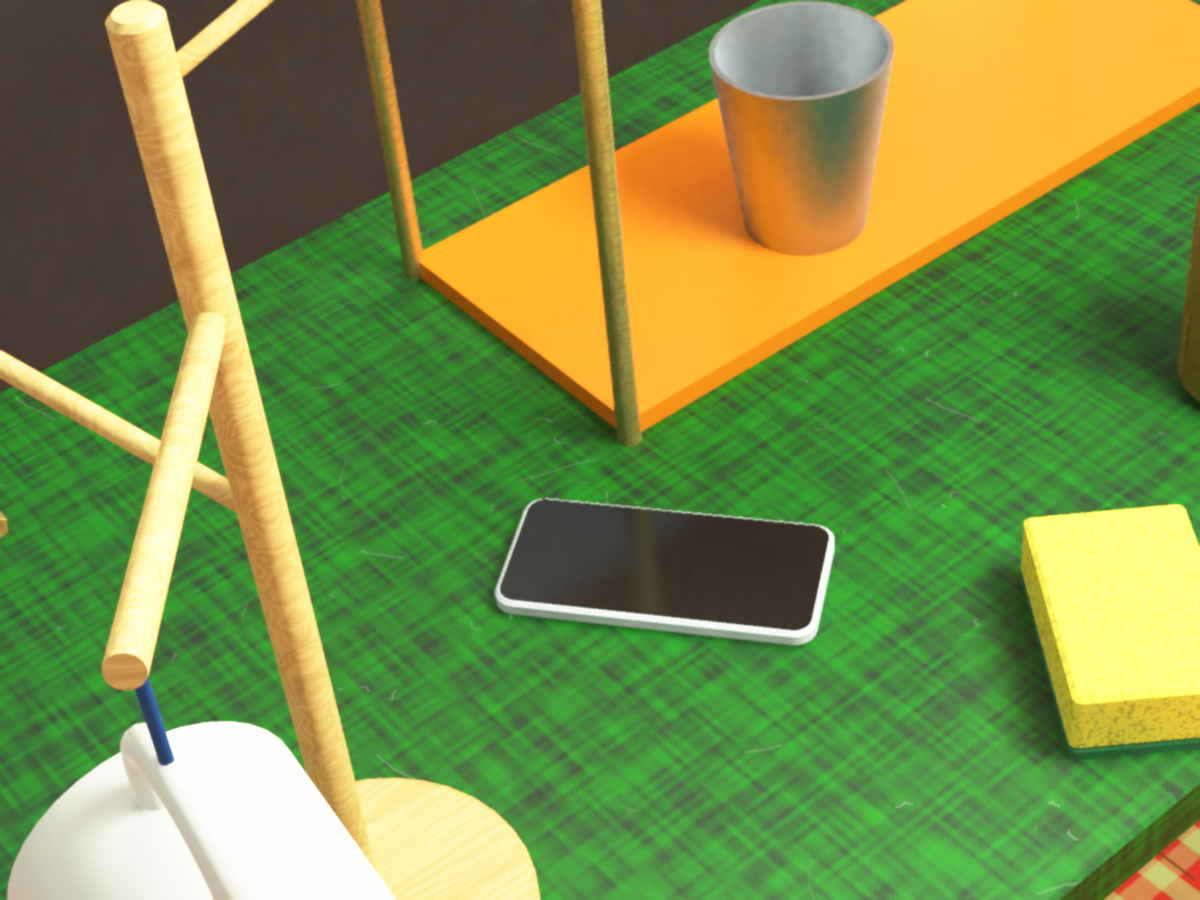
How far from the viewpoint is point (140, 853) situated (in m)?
0.53

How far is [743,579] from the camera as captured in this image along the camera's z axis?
93.6 centimetres

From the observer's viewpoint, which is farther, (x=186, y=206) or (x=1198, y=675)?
(x=1198, y=675)

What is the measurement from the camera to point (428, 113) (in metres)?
1.66

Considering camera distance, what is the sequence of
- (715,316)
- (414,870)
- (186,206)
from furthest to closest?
(715,316), (414,870), (186,206)

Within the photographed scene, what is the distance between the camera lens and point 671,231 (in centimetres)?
112.4

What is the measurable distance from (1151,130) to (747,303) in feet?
0.88

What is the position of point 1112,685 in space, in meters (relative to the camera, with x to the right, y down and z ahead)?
(0.198, 0.091, 0.838)

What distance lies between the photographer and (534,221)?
1141mm

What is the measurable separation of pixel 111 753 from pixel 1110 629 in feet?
1.35

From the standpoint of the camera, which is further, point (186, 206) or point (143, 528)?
point (186, 206)

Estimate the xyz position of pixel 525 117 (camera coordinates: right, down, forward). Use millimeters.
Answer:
(-59, -265, 1724)

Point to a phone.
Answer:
(668, 571)

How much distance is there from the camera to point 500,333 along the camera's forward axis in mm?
1084

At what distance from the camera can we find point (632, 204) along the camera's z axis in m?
1.15

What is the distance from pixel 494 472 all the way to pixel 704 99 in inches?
12.77

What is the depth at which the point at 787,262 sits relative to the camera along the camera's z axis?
109.7 centimetres

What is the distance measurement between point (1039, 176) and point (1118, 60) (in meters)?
0.12
